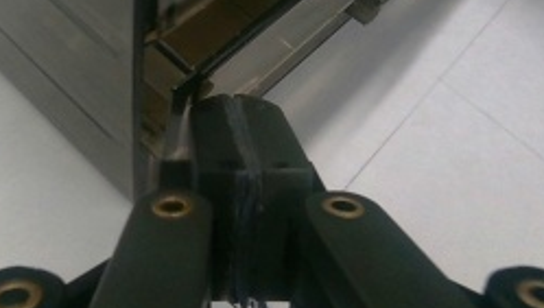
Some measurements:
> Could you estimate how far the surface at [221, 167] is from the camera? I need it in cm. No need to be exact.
9 centimeters
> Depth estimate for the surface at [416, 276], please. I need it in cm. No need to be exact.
7 centimeters
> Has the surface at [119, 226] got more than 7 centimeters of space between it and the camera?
yes
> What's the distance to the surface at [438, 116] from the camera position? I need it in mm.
188 millimeters
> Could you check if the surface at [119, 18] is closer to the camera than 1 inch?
no
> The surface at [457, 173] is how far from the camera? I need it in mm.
178 millimeters
